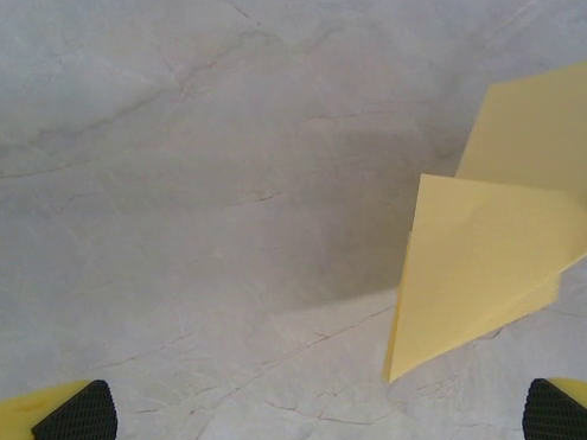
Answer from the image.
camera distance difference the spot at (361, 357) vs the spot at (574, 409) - 6.9 inches.
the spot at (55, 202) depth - 8.2 inches.
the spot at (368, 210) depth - 10.9 inches.
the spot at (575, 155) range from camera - 7.8 inches.
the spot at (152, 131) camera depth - 9.3 inches.
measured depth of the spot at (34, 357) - 7.4 inches.
